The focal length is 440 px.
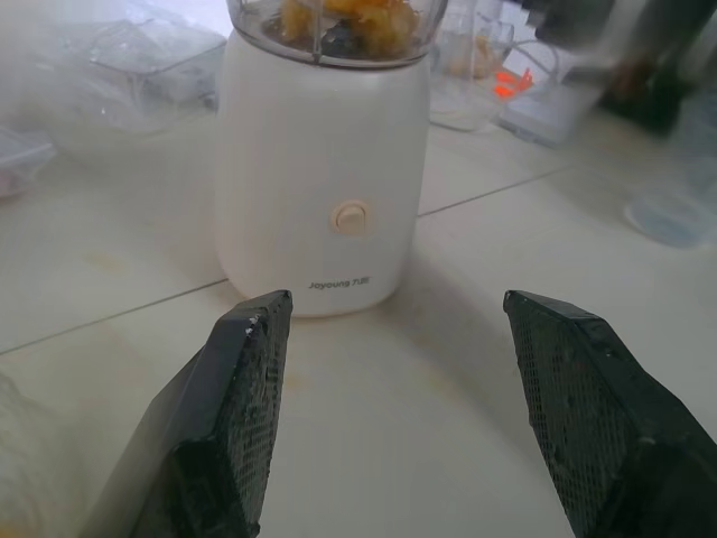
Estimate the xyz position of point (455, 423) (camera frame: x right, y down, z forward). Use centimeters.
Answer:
(5.0, 7.9, 23.0)

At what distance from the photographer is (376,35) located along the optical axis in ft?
0.700

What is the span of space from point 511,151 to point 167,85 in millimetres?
389

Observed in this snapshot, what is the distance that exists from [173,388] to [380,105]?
0.640 feet

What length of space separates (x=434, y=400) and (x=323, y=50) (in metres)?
0.187

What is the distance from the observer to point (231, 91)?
0.738 feet

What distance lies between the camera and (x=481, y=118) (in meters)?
0.577

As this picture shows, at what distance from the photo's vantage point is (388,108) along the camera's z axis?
0.229 metres

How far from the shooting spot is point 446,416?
0.762 ft

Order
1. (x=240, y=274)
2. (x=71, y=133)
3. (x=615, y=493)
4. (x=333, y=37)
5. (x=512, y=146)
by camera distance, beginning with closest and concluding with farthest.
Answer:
(x=615, y=493) < (x=333, y=37) < (x=240, y=274) < (x=71, y=133) < (x=512, y=146)

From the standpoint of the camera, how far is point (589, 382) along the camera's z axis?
6.8 centimetres

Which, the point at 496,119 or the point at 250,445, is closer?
the point at 250,445

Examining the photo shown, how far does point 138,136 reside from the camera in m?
0.400

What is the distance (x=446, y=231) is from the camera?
1.234 feet

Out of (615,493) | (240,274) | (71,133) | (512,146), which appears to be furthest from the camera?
(512,146)

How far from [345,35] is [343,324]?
159 millimetres

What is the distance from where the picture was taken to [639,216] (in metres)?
0.454

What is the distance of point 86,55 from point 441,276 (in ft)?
1.291

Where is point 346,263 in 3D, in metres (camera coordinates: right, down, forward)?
(-0.007, -0.005, 0.260)

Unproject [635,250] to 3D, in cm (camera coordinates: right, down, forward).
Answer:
(26.1, -2.1, 41.3)

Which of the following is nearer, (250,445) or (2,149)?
(250,445)

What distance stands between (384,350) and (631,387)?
0.204 meters
